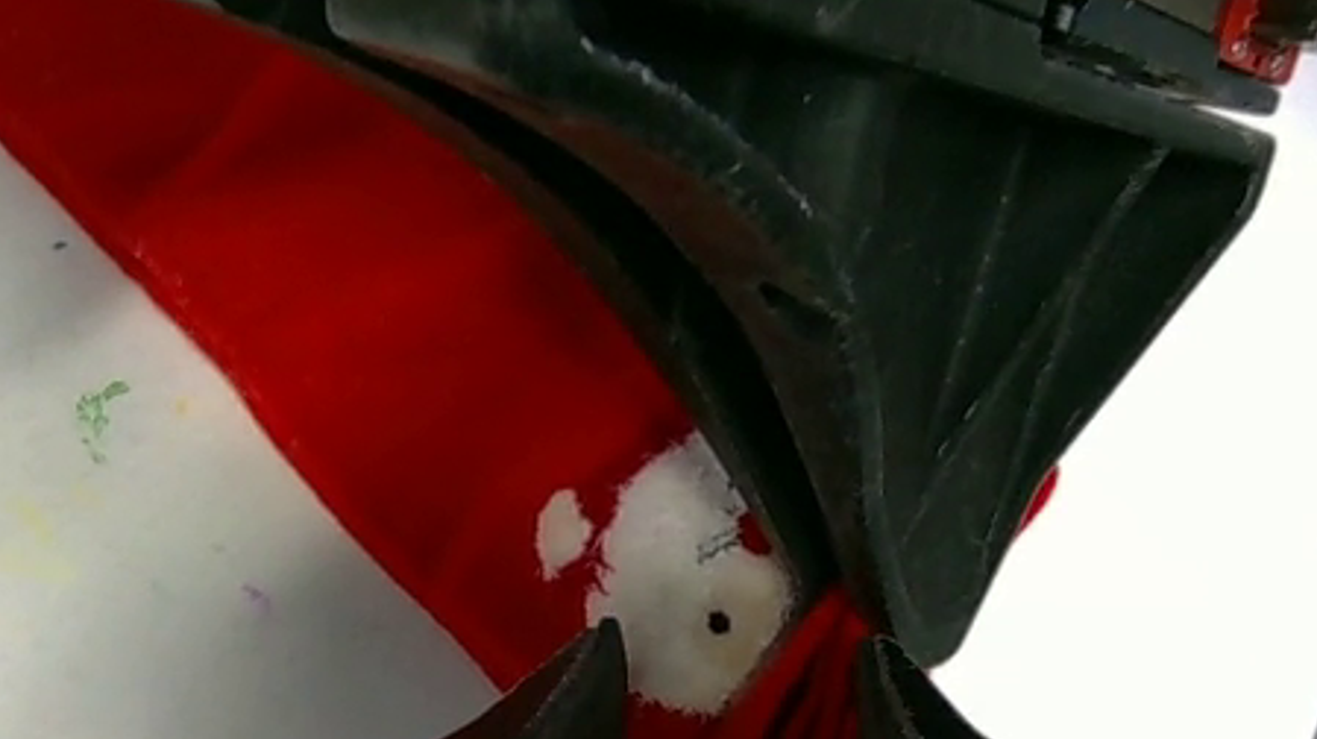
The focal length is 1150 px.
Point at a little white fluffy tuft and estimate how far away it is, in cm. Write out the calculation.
Pixel: (567, 529)
Opposite edges: (564, 491), (564, 567)
Size in the image = 567 - 491 = 76 px
True size ≈ 1.1 cm
Depth = focal length * true size / size in the image = 1150 * 1.1 / 76 = 16.6 cm
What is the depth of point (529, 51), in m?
0.063
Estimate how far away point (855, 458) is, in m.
0.118
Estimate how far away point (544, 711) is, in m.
0.111
